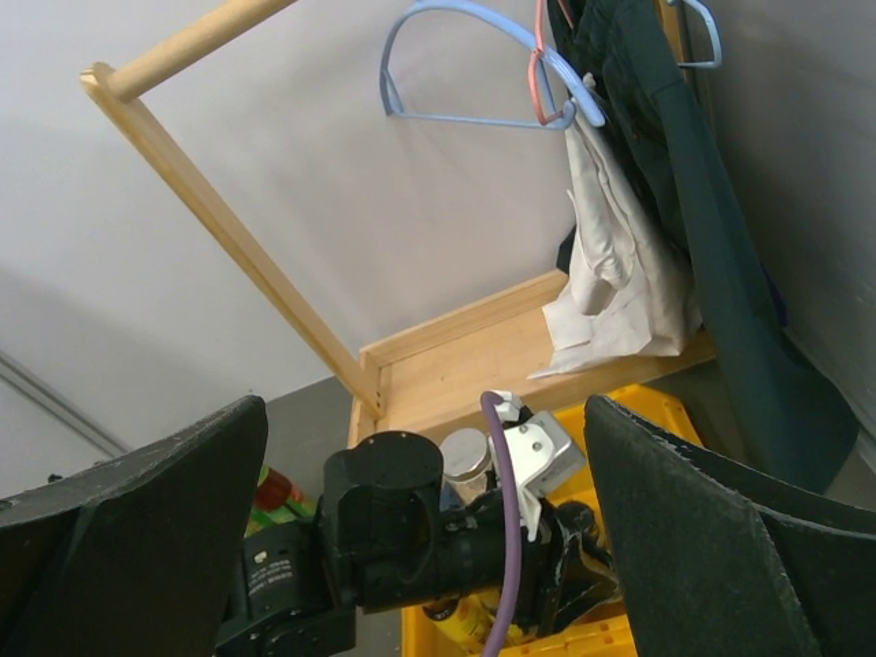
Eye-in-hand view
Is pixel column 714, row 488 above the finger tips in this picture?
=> no
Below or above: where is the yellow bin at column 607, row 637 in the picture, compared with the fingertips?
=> below
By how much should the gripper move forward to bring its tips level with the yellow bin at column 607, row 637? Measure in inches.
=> 0.5
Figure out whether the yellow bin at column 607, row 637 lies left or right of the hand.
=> right
